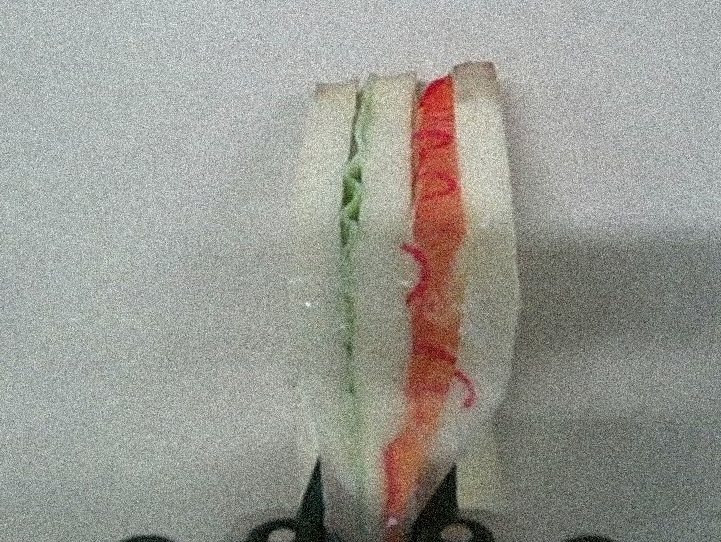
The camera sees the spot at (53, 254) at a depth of 8.8 inches.
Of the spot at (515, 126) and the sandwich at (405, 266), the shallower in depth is the sandwich at (405, 266).
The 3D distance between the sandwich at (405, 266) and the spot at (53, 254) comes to 4.9 inches.
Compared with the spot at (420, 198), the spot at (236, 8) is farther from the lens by 2.2 inches.
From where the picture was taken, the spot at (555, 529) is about 8.8 inches away.
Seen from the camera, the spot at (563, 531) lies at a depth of 8.8 inches.
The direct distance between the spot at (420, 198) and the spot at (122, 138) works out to 4.1 inches.
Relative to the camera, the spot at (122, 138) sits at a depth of 8.4 inches.
